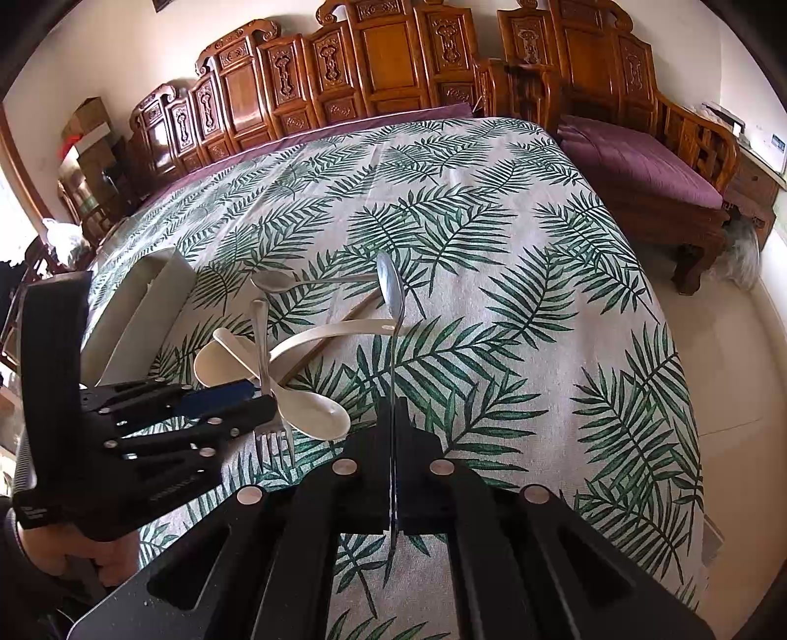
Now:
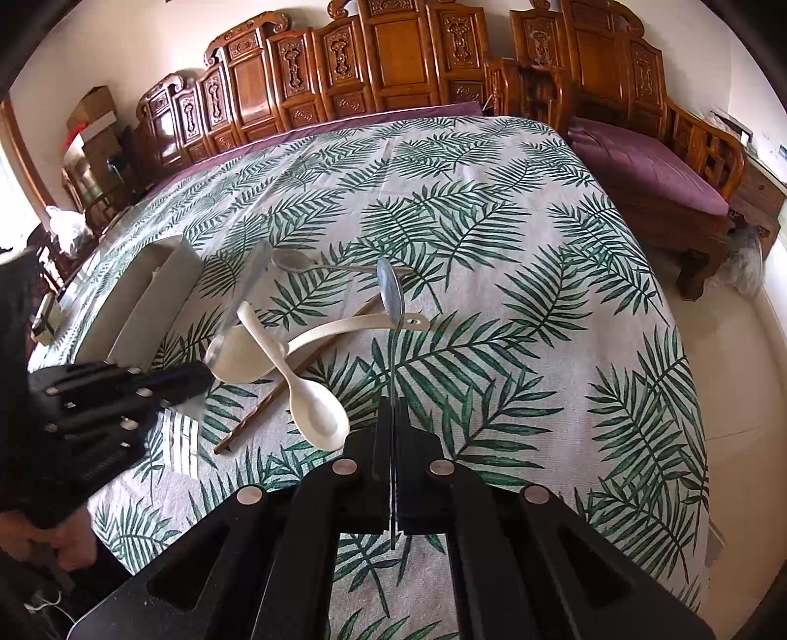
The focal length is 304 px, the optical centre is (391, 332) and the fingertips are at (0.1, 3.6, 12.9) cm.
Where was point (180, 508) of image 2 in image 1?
[177, 514]
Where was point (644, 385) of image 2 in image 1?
[632, 385]
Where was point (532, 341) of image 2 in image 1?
[516, 344]
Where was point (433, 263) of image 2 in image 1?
[418, 268]
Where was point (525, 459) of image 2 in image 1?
[508, 462]
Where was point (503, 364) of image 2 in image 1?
[486, 367]
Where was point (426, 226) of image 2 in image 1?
[411, 232]
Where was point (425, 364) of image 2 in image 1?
[409, 369]
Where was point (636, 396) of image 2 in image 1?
[624, 395]
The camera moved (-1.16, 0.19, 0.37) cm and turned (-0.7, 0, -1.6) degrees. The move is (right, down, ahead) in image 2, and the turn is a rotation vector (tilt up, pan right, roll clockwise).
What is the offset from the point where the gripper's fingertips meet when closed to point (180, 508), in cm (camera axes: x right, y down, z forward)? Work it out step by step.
Same point in image 1: (177, 514)
Lens distortion: too large to triangulate
Estimated depth ≈ 16.1 cm
Right of the camera ≈ -16.2 cm
Down from the camera ≈ 13.6 cm
Offset = (right, down, depth) − fingertips = (-16.2, 13.6, 16.1) − (0.1, 3.6, 12.9) = (-16.3, 10.0, 3.2) cm
Would the fingertips close on that exact spot? no
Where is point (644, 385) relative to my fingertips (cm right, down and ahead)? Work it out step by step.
Same point in image 1: (632, 385)
Lens distortion: too large to triangulate
Estimated depth ≈ 15.9 cm
Right of the camera ≈ 18.1 cm
Down from the camera ≈ 3.8 cm
Offset = (right, down, depth) − fingertips = (18.1, 3.8, 15.9) − (0.1, 3.6, 12.9) = (18.0, 0.2, 3.0) cm
Would the fingertips close on that exact spot? no
